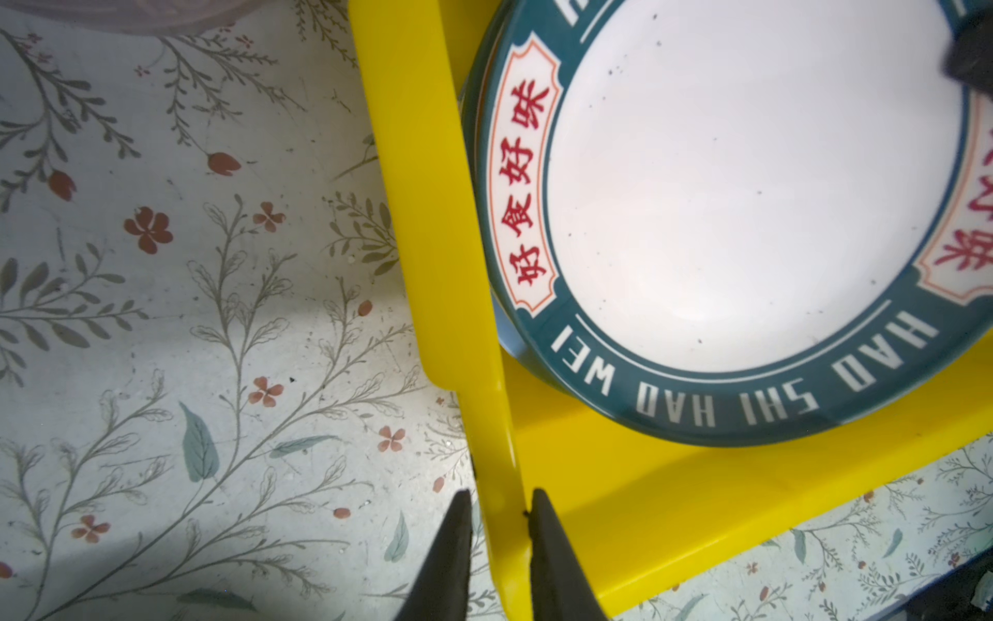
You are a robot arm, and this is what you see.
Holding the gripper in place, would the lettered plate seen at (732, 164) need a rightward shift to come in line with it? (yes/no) No.
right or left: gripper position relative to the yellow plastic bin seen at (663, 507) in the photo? Left.
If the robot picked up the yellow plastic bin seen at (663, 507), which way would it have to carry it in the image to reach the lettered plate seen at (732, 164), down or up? Up.
